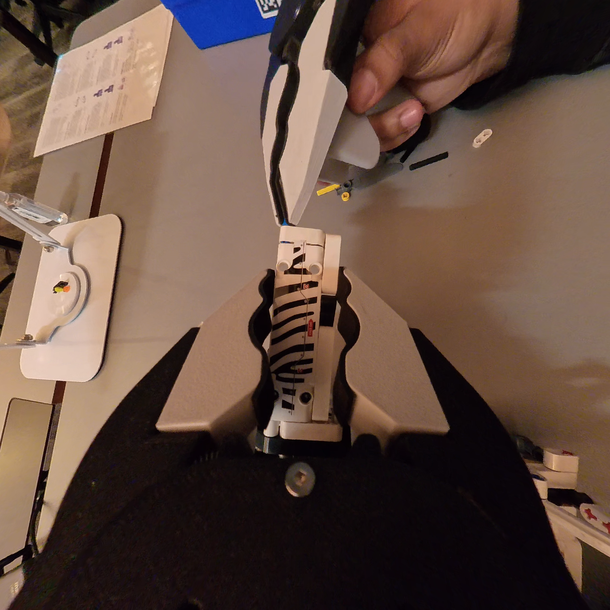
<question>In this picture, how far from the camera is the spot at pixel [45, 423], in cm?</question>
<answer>roughly 32.9cm</answer>
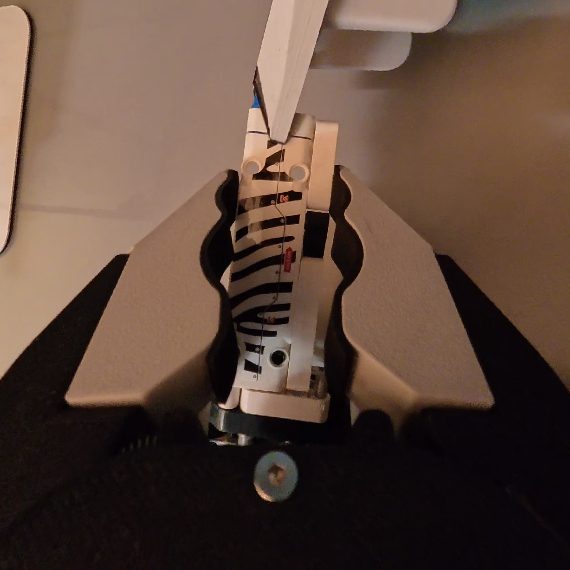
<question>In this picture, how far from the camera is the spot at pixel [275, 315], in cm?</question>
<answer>roughly 13.2cm</answer>
